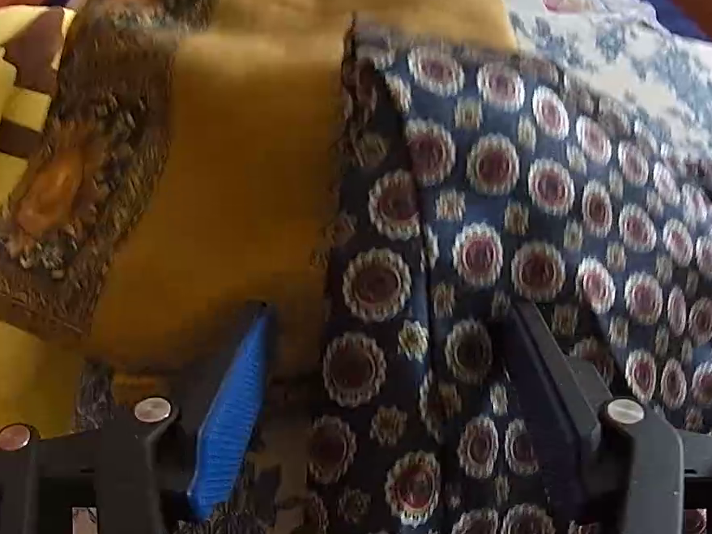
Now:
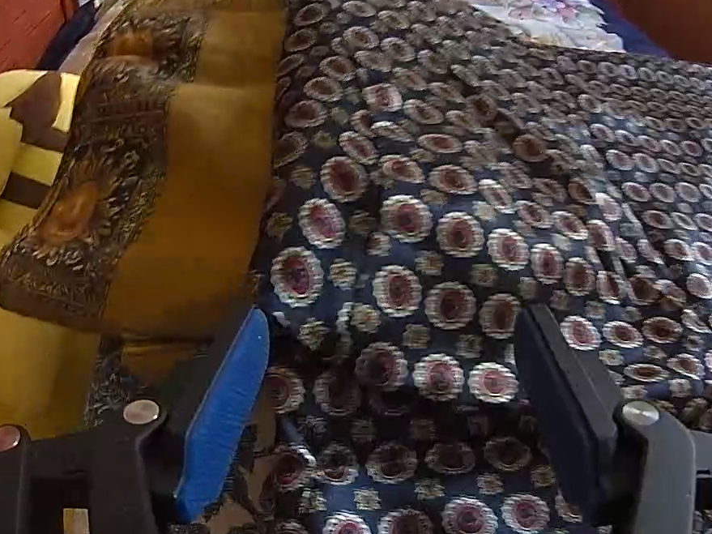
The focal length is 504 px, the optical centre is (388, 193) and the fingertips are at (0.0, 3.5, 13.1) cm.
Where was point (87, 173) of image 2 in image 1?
[72, 139]
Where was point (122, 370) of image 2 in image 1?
[110, 395]
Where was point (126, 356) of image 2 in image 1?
[114, 384]
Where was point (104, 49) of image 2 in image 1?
out of view
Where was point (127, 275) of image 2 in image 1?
[117, 283]
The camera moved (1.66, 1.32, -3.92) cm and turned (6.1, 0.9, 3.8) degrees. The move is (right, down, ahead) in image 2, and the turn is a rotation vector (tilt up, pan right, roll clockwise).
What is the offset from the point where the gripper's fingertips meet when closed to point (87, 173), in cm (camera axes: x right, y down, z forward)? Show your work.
Match in image 1: (72, 139)
Lens distortion: significant, but it mostly cancels in the depth
With the camera's turn undone = (72, 139) rotated by (-6.1, -0.9, -3.8) degrees = (61, 214)
Shift in y = 214 − 173 = 41 px
Pixels from centre = 214 − 193 = 21 px
Depth = (focal length × move down − pixels from centre × move ahead) / shift = (504 × 1.32 − 21 × (-3.92)) / 41 = (665.28 − (-82.32)) / 41 = 747.6 / 41 = 18.2 cm
Right of the camera ≈ -12.5 cm
Down from the camera ≈ -0.8 cm
From the fingertips = (right, down, depth) − fingertips = (-12.5, -0.8, 18.2) − (0.0, 3.5, 13.1) = (-12.5, -4.3, 5.1) cm
If I closed now, would that point be between the fingertips? no
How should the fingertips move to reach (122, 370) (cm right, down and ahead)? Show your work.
Match in image 1: (110, 395)
Lens distortion: significant, but it mostly cancels in the depth
With the camera's turn undone = (110, 395) rotated by (-6.1, -0.9, -3.8) degrees = (101, 482)
Shift in y = 482 − 370 = 112 px
Pixels from centre = 482 − 193 = 289 px
Depth = (focal length × move down − pixels from centre × move ahead) / shift = (504 × 1.32 − 289 × (-3.92)) / 112 = (665.28 − (-1132.88)) / 112 = 1798.16 / 112 = 16.1 cm
Right of the camera ≈ -10.0 cm
Down from the camera ≈ 6.6 cm
From the fingertips = (right, down, depth) − fingertips = (-10.0, 6.6, 16.1) − (0.0, 3.5, 13.1) = (-10.0, 3.1, 3.0) cm
If I closed now, would that point be between the fingertips? no
